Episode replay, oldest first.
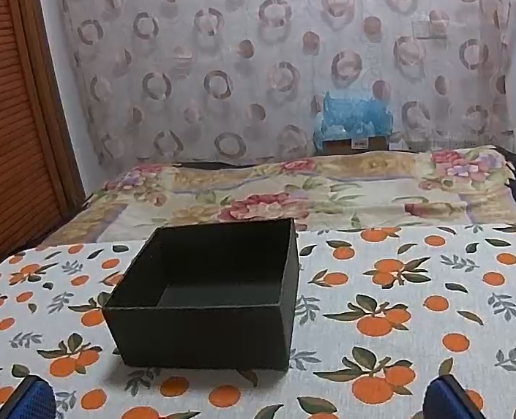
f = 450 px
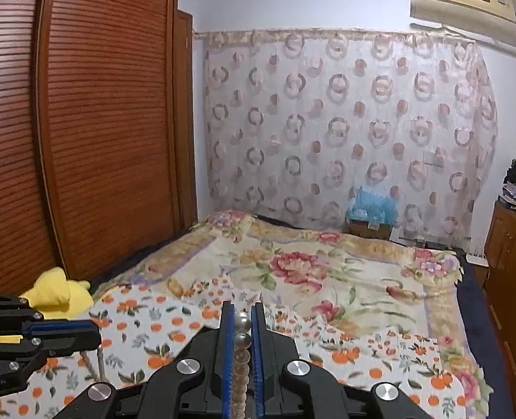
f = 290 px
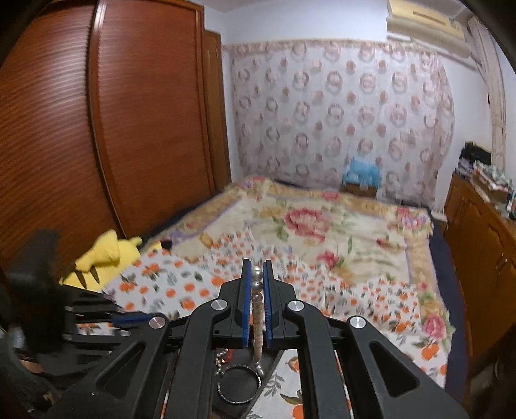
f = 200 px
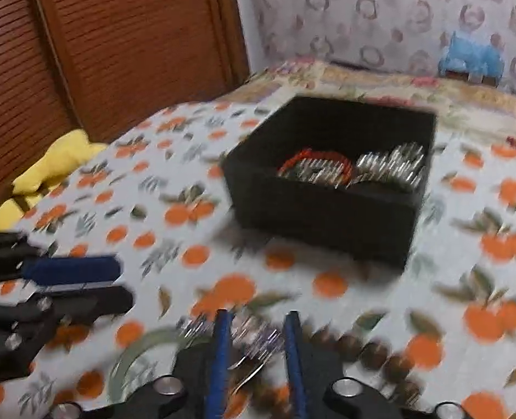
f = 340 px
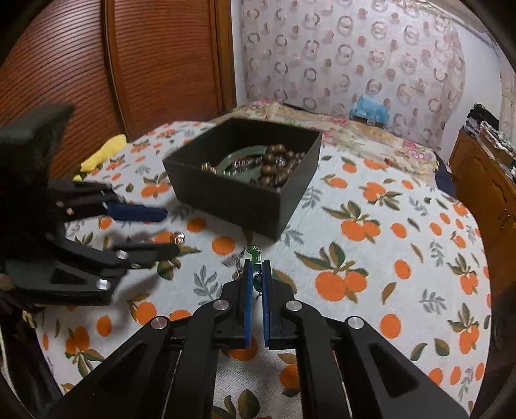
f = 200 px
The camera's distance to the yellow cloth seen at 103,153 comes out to fifty centimetres.
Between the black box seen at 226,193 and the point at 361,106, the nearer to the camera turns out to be the black box seen at 226,193.
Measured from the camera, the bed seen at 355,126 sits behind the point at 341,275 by ninety-three centimetres.
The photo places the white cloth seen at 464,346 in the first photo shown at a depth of twenty-nine centimetres.
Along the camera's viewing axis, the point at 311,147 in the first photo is two hundred twenty-six centimetres out.
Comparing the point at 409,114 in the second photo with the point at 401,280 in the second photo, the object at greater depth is the point at 409,114 in the second photo.
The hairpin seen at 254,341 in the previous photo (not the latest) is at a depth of fifteen centimetres.
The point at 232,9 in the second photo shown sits one hundred ninety-eight centimetres from the camera.
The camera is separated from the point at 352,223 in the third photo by ninety-nine centimetres.
